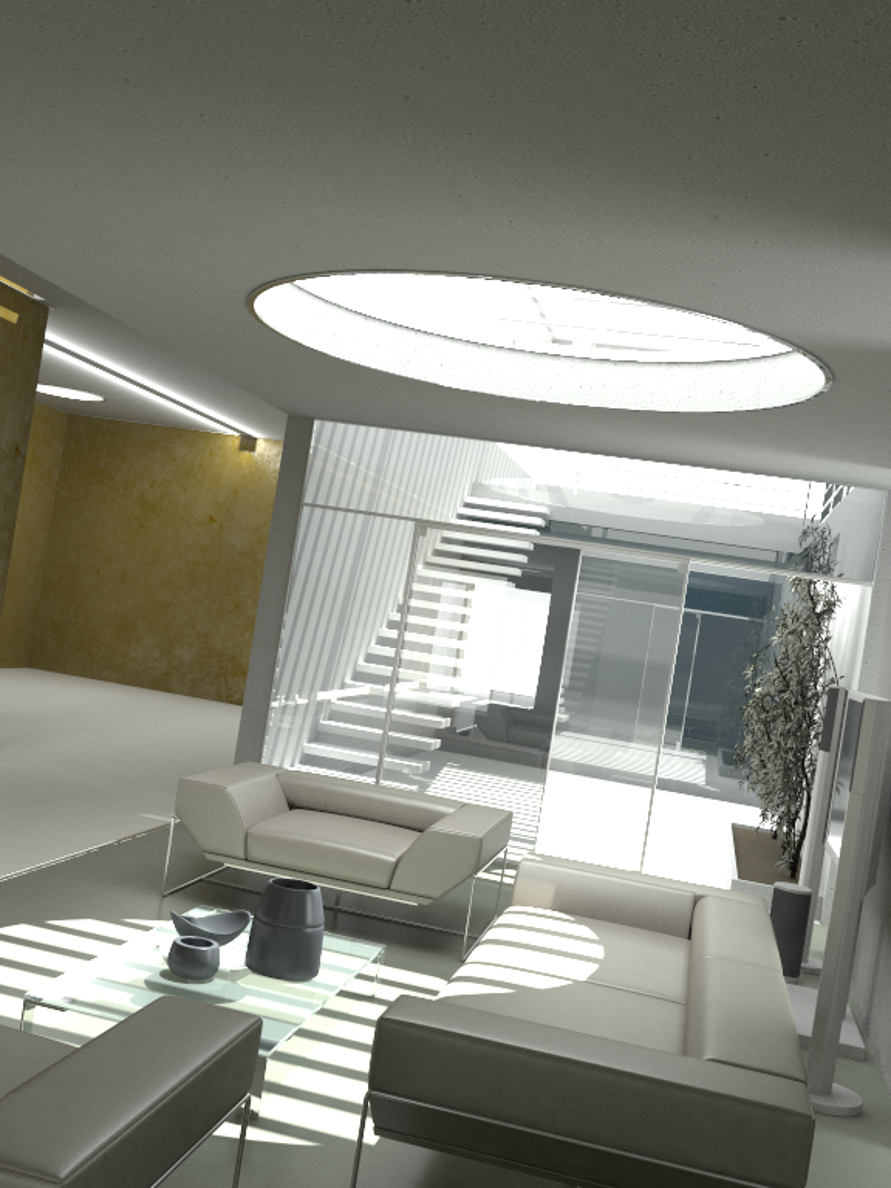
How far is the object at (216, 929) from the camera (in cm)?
503.2
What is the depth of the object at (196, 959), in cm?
463.6
